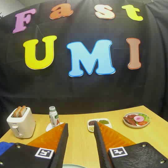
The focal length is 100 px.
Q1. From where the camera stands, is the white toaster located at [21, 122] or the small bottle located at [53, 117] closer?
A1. The white toaster is closer.

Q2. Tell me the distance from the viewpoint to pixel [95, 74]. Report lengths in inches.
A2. The camera is 31.1 in from pixel [95, 74].

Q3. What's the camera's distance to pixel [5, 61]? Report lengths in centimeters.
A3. Maybe 66.6 cm.

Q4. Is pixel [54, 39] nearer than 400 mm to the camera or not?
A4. no

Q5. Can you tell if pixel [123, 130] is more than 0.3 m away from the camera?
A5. yes

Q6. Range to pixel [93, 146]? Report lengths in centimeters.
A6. Around 41.8 cm.

